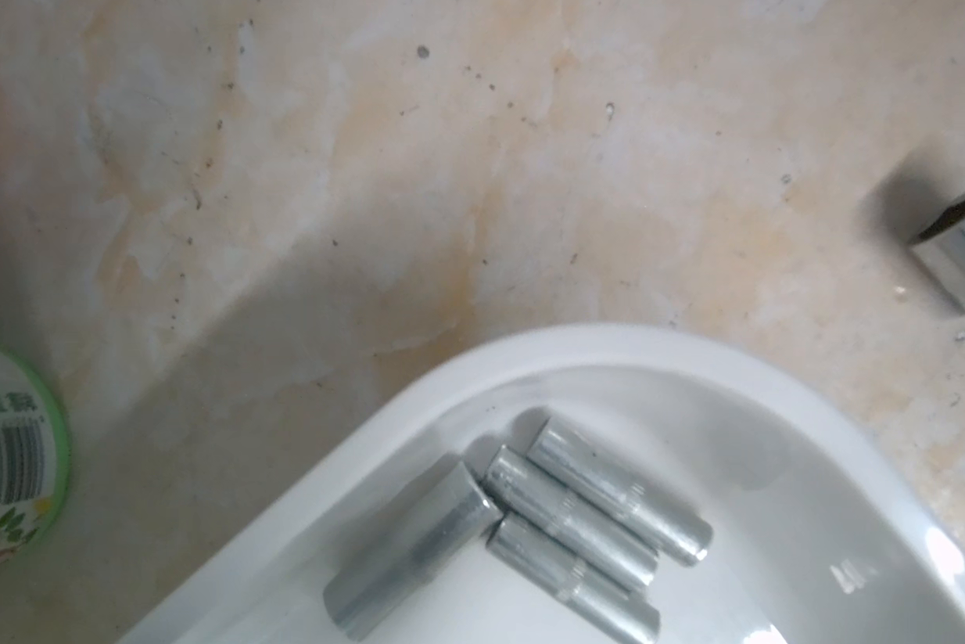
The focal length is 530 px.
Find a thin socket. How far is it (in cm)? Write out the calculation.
Location: (608, 483)
Edges: (538, 435), (707, 551)
Span in the image = sqrt((707 - 538)^2 + (551 - 435)^2) = 205 px
True span: about 5.1 cm
Depth = focal length * true span / span in the image = 530 * 5.1 / 205 = 13.2 cm
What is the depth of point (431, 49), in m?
0.141
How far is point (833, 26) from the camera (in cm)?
13.2
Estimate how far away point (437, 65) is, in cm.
14.1
